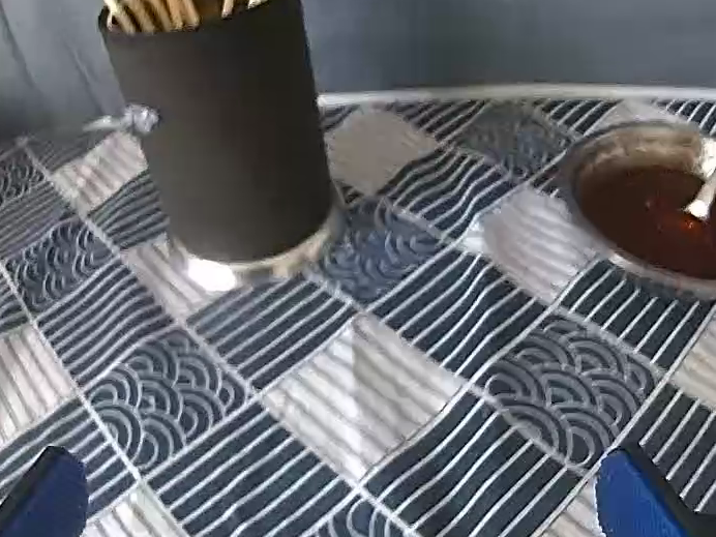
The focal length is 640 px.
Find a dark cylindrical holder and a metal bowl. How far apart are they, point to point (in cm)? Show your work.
Dark cylindrical holder: pixel (234, 147), depth ≈ 31.2 cm
Metal bowl: pixel (636, 143), depth ≈ 36.4 cm
Gap across the image ≈ 24.2 cm
Depth gap = 36.4 - 31.2 = 5.2 cm
Straight-line distance = √(gap across the image² + depth gap²) = √(24.2² + 5.2²) = 24.8 cm
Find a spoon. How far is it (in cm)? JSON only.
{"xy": [699, 204], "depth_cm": 33.5}
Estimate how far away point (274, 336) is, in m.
0.34
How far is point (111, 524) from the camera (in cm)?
27.3
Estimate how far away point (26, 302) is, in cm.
38.4
